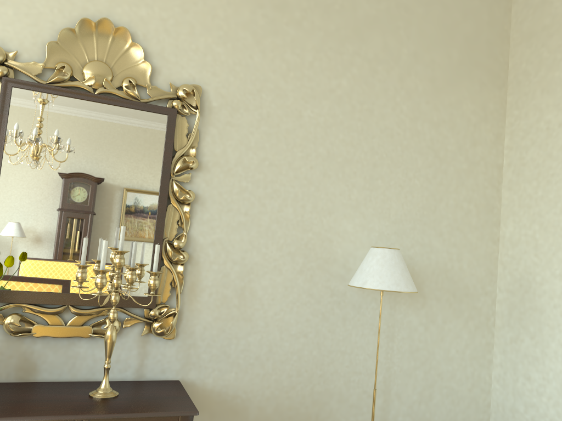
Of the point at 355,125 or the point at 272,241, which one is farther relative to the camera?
the point at 355,125

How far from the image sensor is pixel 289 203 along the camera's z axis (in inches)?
112

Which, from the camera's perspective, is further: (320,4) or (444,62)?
(444,62)

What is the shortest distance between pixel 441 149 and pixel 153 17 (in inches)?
77.9

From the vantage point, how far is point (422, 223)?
3.18m

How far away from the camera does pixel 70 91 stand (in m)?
2.38

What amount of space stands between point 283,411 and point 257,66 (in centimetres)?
199

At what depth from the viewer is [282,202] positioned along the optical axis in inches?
111

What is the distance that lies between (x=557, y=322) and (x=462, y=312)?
0.56 metres

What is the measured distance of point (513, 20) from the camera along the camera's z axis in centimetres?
353

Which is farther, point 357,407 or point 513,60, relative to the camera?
point 513,60

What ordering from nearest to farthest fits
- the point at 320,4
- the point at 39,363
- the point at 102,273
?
the point at 102,273 → the point at 39,363 → the point at 320,4

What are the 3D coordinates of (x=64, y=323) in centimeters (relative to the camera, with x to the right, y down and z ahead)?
(-105, 55, 236)

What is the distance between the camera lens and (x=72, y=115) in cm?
239

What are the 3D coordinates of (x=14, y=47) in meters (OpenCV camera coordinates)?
(-1.29, -0.79, 2.35)

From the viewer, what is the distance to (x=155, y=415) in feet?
6.57

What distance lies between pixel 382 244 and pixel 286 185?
2.43ft

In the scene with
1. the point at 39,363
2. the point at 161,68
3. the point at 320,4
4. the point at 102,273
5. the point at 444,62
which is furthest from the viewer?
the point at 444,62

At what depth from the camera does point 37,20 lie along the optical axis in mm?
2392

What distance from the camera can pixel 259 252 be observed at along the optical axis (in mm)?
2762

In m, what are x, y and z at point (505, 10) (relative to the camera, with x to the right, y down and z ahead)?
(1.63, -1.46, 3.53)

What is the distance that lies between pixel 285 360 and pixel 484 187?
183cm

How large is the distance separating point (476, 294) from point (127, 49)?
2677 mm
